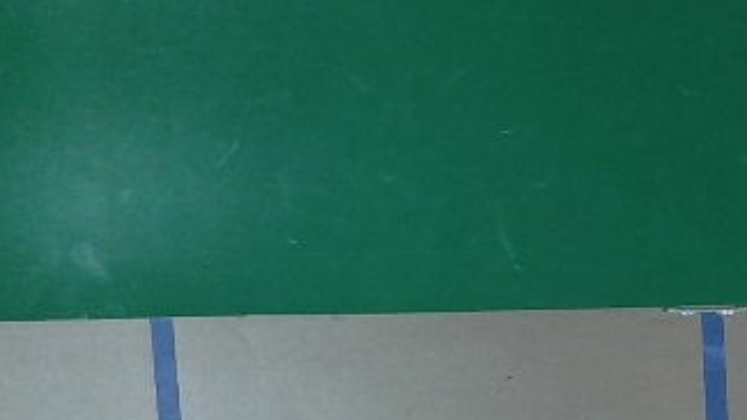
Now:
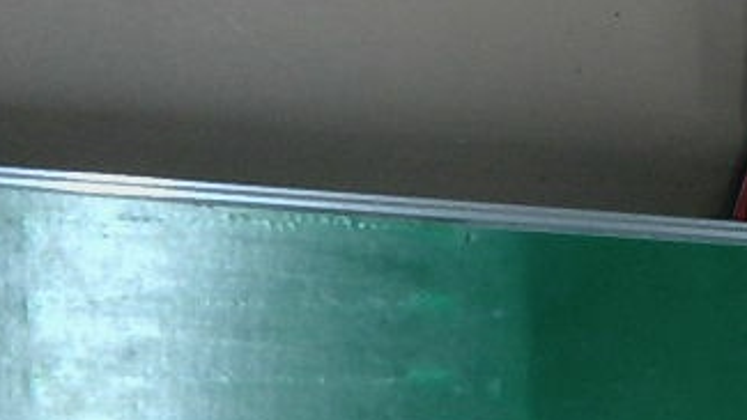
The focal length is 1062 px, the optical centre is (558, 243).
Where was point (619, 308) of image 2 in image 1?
out of view
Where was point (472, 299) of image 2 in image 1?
out of view
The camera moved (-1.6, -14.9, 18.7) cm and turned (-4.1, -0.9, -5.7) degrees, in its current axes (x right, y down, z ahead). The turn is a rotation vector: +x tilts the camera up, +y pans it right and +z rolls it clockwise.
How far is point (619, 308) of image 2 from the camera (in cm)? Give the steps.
Match in image 1: out of view, so can't triangulate
Depth by eye ≈ 20.5 cm
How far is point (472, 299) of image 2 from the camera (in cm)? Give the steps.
Match in image 1: out of view, so can't triangulate
Depth by eye ≈ 20.4 cm
